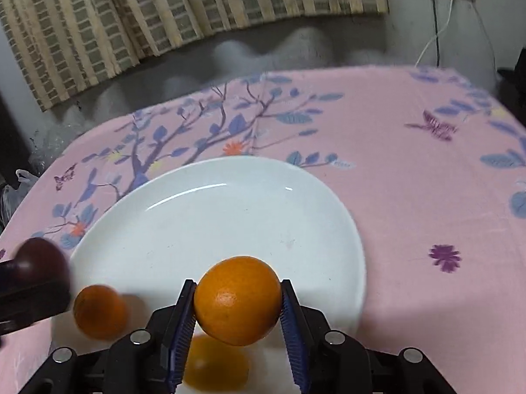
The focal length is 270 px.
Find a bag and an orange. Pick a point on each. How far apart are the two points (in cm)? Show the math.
Bag: pixel (17, 197), depth ≈ 91.5 cm
Orange: pixel (237, 299), depth ≈ 9.6 cm
Difference in the image plane ≈ 102.6 cm
Depth difference = 91.5 − 9.6 = 81.9 cm
Straight-line distance = √(difference in the image plane² + depth difference²) = √(102.6² + 81.9²) = 131.3 cm
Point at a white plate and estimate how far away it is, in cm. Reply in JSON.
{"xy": [228, 206], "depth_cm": 24.8}
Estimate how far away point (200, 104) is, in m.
0.44
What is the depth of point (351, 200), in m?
0.22
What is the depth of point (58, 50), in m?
0.72
